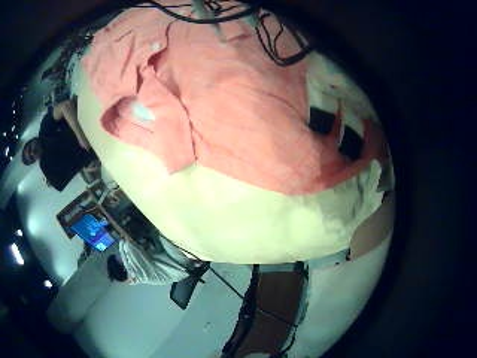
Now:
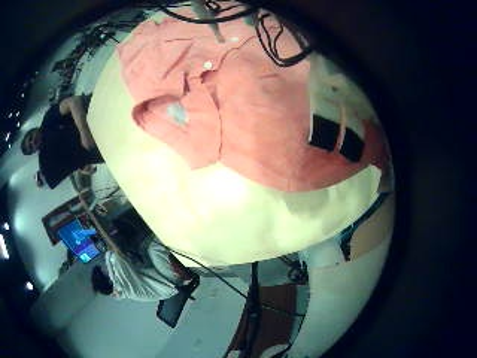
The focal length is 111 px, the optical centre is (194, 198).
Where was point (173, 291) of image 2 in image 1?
[184, 274]
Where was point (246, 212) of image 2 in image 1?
[244, 220]
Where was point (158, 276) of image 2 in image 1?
[170, 261]
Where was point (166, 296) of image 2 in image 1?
[177, 278]
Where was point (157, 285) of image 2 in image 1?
[168, 269]
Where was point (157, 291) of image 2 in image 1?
[169, 275]
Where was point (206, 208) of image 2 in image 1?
[199, 211]
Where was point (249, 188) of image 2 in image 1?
[247, 195]
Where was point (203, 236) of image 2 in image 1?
[200, 236]
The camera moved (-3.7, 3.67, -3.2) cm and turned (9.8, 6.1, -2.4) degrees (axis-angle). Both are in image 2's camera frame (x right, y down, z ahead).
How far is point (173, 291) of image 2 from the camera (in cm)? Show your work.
In image 1: (184, 274)
Lens distortion: too large to triangulate
Depth by eye ≈ 91.0 cm
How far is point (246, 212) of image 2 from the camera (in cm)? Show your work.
In image 1: (244, 220)
Lens distortion: small
Without the rotation = (244, 220) rotated by (-9.8, -6.1, 2.4) degrees = (231, 241)
Disparity in y = 241 - 212 = 29 px
Pixels from centre = 241 - 198 = 43 px
Depth = (focal length × move down - pixels from centre × move ahead) / disparity = (111 × 3.67 - 43 × (-3.2)) / 29 = (407.37 - (-137.6)) / 29 = 544.97 / 29 = 18.8 cm
